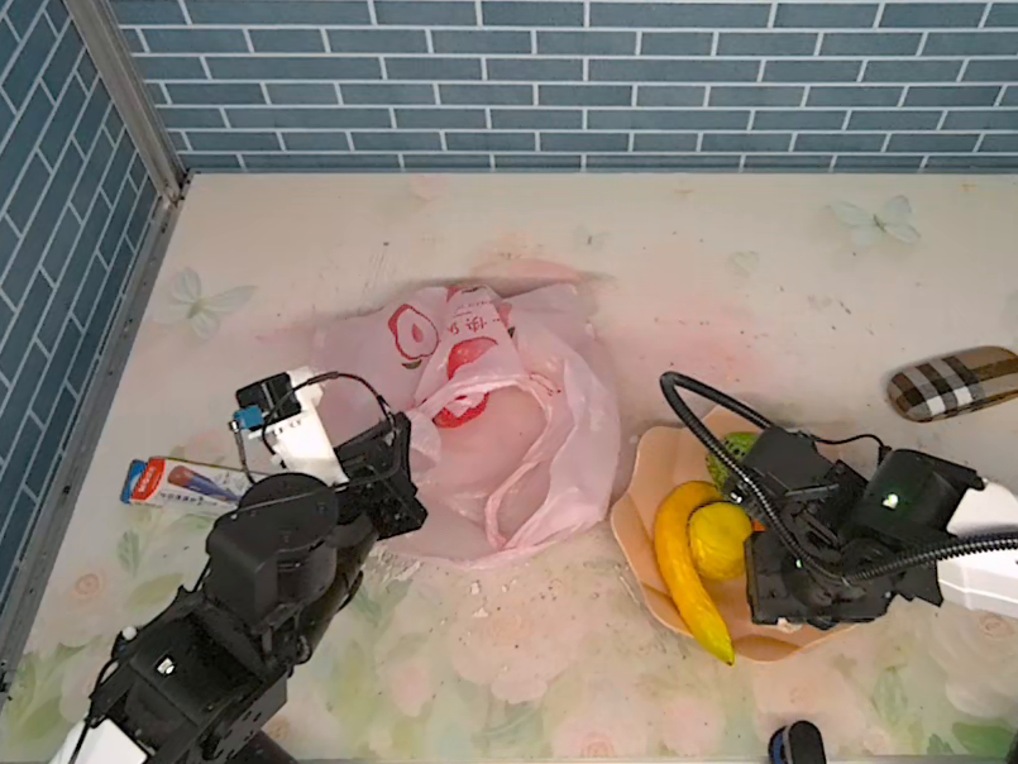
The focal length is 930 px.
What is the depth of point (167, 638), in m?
0.54
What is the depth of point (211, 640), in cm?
55.7
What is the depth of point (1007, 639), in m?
0.86
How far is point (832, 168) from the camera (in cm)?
127.8
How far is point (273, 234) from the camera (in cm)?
118.4
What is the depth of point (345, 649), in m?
0.85
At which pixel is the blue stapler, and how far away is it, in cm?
(799, 748), 76.4 cm
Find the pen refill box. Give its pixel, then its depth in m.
(143, 478), 0.941 m
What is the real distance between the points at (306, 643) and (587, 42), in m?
0.75
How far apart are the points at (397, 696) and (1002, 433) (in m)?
0.67
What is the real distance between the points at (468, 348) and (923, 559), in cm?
47.7
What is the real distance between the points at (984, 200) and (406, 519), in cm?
91.0
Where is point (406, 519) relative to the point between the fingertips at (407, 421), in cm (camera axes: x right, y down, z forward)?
1.6, 5.2, -9.4
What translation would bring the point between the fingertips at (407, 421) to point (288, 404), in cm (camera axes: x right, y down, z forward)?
-6.3, -3.1, -10.5
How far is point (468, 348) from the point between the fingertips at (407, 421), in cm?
15.9
